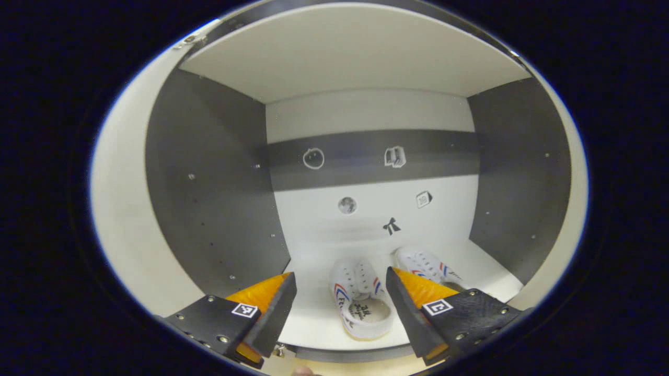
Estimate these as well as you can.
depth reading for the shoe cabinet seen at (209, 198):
17 cm
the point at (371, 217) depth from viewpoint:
35 cm
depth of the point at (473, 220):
33 cm
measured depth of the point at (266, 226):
31 cm
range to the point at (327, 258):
37 cm
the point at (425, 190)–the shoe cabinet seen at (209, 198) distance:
40 cm
